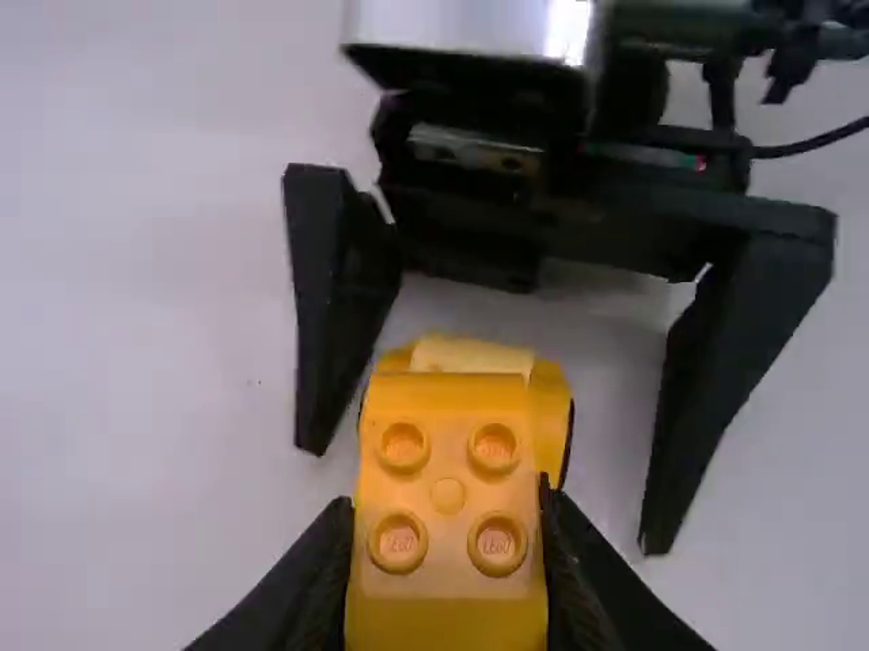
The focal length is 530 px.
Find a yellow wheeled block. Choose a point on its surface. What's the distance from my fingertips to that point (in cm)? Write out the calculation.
Where the fingertips would meet: at (448, 522), depth ≈ 9.5 cm
Yellow wheeled block: at (466, 417), depth ≈ 9.9 cm
Forward = object depth − fingertip depth = 9.9 − 9.5 = 0.4 cm
Right of the fingertips ≈ 0.3 cm
Down from the fingertips ≈ -1.8 cm
Straight-line distance = √(forward² + right² + down²) = √(0.4² + 0.3² + (-1.8)²) = 1.9 cm
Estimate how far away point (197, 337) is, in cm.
19.7
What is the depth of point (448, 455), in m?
0.095
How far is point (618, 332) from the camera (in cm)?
18.7
